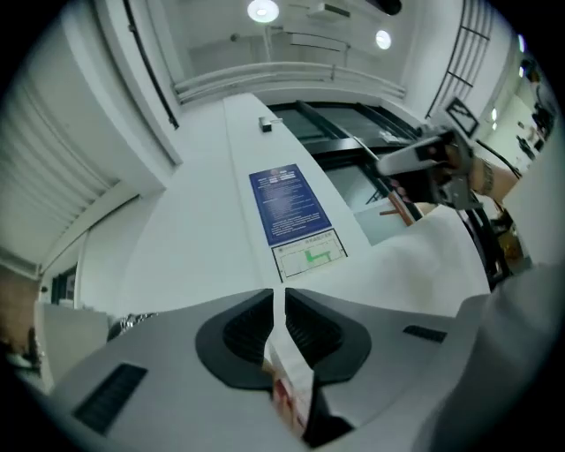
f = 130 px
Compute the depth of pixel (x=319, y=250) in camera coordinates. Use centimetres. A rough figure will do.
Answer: 55
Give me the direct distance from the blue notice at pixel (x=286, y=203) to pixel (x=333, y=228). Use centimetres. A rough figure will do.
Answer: 25
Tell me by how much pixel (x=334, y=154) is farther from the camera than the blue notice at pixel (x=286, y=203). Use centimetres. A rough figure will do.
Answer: 65
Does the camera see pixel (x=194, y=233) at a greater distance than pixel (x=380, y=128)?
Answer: no
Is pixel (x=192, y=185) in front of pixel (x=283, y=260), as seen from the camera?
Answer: no
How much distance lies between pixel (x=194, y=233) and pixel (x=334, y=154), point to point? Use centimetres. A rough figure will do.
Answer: 147
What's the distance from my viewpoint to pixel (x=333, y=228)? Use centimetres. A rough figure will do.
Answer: 59
